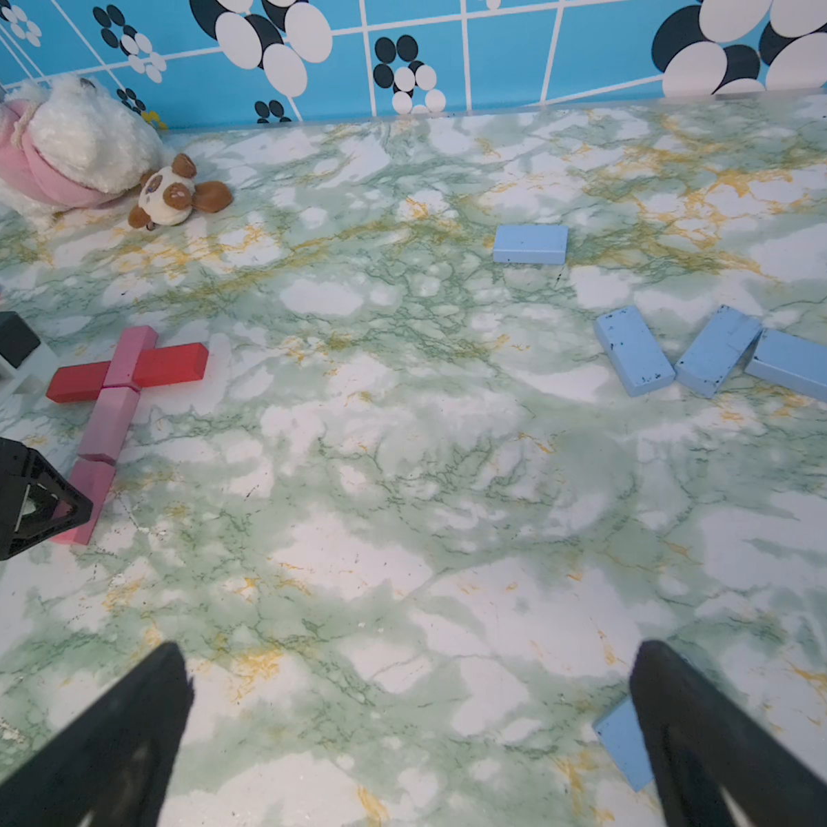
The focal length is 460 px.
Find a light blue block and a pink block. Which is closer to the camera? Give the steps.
Light blue block: at (821, 371), depth ≈ 29.6 cm
Pink block: at (118, 400), depth ≈ 40.3 cm
Depths: 29.6 < 40.3
Answer: light blue block
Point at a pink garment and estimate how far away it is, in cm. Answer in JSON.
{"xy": [16, 162], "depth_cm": 47.9}
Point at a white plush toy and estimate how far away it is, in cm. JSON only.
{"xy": [58, 150], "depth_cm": 46.4}
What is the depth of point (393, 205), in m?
0.466
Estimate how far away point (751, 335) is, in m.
0.315
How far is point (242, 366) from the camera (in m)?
0.407
